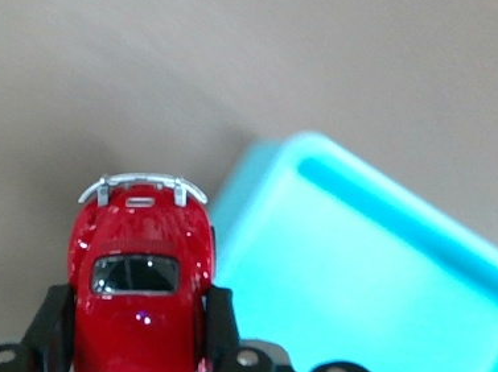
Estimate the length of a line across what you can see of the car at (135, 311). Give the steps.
Physical size ≈ 3.5 cm
Endpoints: (74, 311), (204, 311)
Size in pixels = 204 - 74 = 130 px
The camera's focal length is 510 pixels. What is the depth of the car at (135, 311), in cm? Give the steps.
Distance = focal length * physical size / size in pixels = 510 * 3.5 / 130 = 13.7 cm
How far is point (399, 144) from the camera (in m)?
0.331
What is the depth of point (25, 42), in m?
0.308
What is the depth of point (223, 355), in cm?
11.9
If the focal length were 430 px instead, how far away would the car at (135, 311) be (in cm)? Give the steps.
Distance = focal length * physical size / size in pixels = 430 * 3.5 / 130 = 11.6 cm
